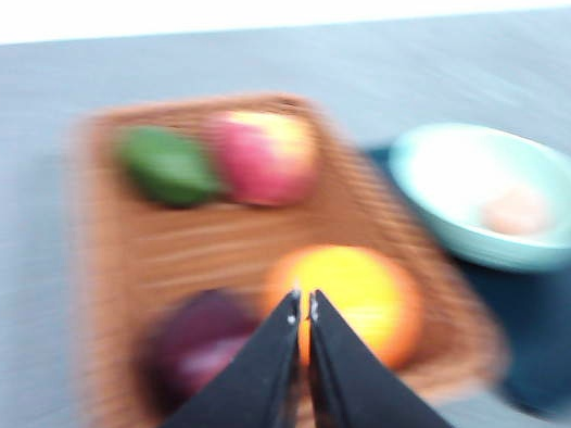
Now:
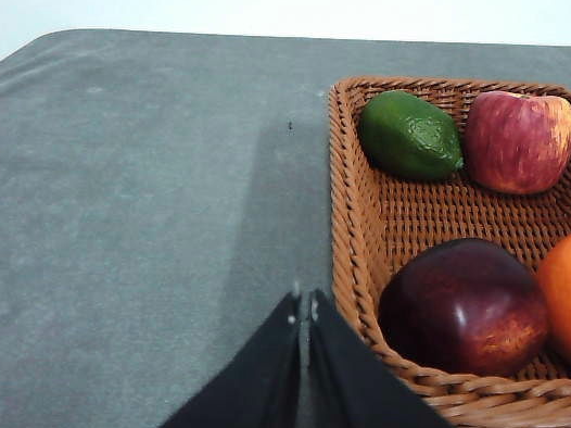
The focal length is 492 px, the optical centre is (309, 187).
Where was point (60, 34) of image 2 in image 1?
out of view
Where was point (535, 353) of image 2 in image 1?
hidden
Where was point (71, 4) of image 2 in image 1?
out of view
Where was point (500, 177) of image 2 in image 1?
[248, 198]
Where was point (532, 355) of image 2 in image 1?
hidden
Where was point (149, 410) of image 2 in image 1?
out of view
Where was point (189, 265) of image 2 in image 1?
out of view
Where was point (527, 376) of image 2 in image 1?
hidden
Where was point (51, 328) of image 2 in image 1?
out of view
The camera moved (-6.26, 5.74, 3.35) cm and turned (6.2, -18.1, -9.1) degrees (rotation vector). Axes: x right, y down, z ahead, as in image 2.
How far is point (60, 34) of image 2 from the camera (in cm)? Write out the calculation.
Match in image 1: out of view, so can't triangulate
Depth ≈ 71.3 cm
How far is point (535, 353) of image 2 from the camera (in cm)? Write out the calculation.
Match in image 1: hidden, so can't triangulate
Depth ≈ 20.4 cm
